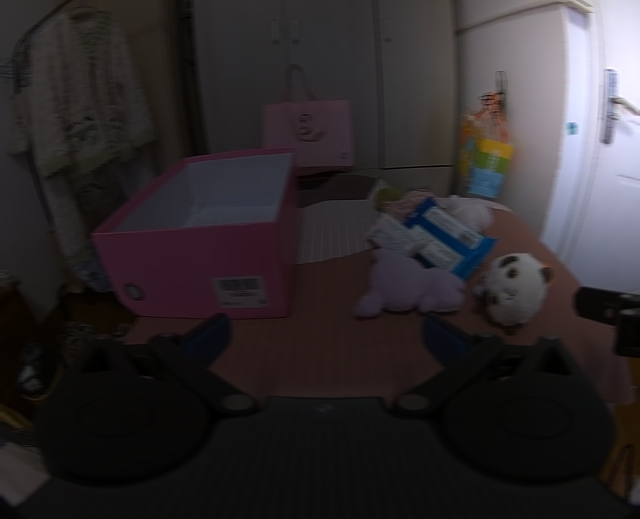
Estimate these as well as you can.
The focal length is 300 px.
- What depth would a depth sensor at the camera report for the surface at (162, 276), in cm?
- 25.6 cm.
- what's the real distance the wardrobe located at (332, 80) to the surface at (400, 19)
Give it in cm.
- 38.5 cm.
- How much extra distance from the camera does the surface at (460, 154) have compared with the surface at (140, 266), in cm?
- 72.1 cm.
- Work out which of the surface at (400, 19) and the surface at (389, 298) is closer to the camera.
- The surface at (389, 298).
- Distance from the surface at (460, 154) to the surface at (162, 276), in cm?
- 103.8 cm.
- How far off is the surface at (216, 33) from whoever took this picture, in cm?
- 83.5 cm.
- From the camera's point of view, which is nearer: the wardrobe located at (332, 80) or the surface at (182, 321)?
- The surface at (182, 321).
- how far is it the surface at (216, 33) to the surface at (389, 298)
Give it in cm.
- 110.3 cm.
